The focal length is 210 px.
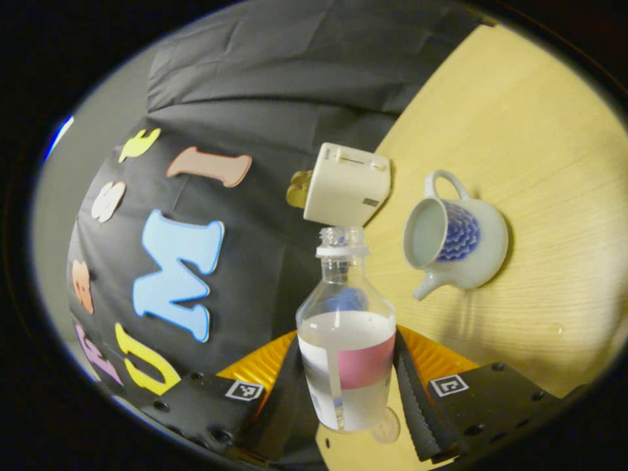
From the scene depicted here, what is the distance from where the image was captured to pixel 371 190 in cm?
36.9

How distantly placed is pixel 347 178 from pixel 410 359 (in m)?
0.342

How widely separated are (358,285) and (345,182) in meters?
0.296

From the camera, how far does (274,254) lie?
0.528 m

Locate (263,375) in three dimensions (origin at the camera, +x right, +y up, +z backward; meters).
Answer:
(-0.028, -0.077, -0.079)

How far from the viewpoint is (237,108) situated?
62.8 centimetres

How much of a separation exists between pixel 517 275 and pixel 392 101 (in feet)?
2.114

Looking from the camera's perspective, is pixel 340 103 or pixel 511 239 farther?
pixel 340 103

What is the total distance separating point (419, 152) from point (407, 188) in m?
0.074

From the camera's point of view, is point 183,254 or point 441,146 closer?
point 441,146

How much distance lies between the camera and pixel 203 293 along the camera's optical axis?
0.465 m

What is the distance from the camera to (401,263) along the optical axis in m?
0.269

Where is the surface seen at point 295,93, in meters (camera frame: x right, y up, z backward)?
(-0.085, 0.560, -0.567)

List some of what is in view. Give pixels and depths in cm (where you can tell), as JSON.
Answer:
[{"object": "bottle", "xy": [346, 339], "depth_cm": 9.3}, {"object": "coaster", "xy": [386, 429]}]

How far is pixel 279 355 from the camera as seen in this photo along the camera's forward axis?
100mm

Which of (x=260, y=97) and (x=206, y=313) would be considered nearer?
(x=206, y=313)

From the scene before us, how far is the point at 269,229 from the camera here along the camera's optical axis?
1.799 ft

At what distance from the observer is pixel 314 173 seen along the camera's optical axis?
0.384m
